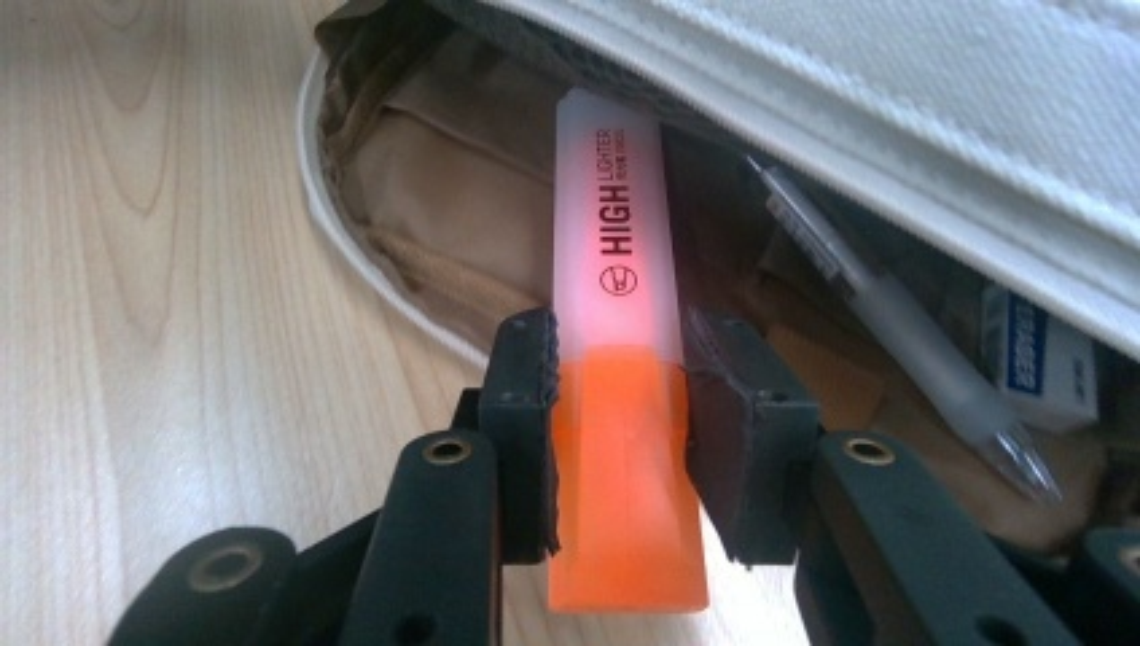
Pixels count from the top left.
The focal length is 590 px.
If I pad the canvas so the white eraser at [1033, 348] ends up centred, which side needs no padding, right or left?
left
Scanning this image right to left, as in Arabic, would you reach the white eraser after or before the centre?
before
